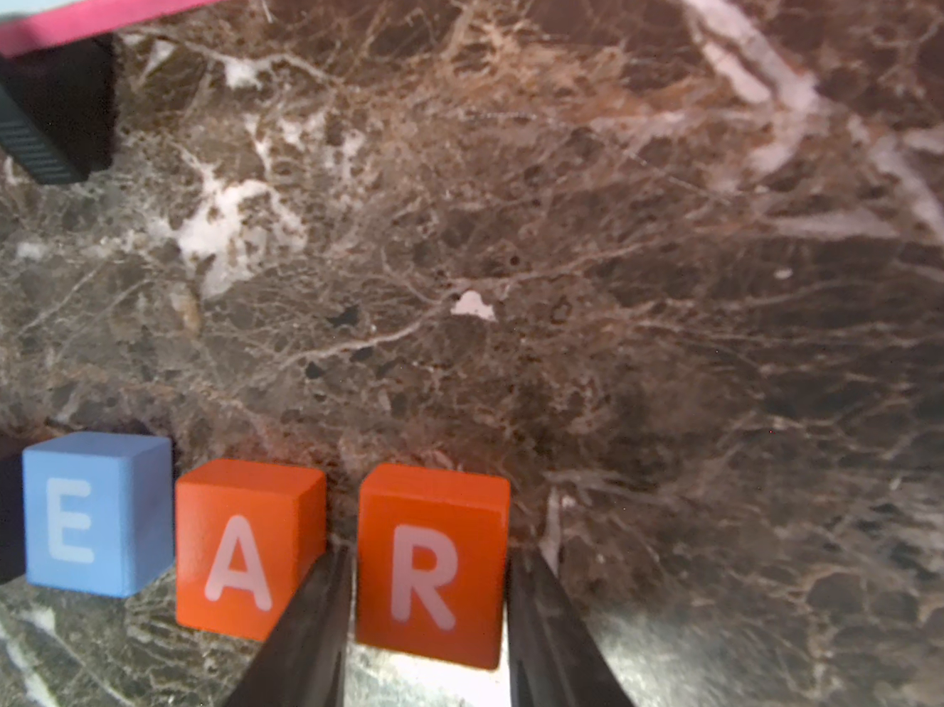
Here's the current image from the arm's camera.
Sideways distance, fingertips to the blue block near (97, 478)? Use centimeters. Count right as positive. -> -7.4
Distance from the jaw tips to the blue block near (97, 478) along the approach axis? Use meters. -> 0.016
